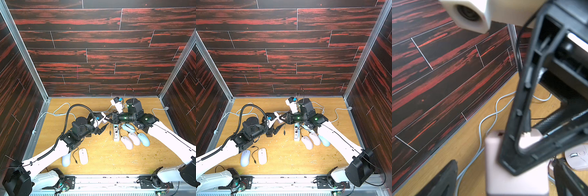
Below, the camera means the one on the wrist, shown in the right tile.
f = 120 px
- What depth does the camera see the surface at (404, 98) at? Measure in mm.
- 428 millimetres, roughly.
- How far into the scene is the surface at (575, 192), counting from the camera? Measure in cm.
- It's about 6.0 centimetres away.
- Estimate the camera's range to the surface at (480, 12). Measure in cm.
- Close to 7.5 centimetres.
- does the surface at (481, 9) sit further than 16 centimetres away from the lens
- no
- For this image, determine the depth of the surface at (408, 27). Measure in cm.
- It's about 40.0 centimetres away.
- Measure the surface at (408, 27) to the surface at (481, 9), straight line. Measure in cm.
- 43.9 centimetres
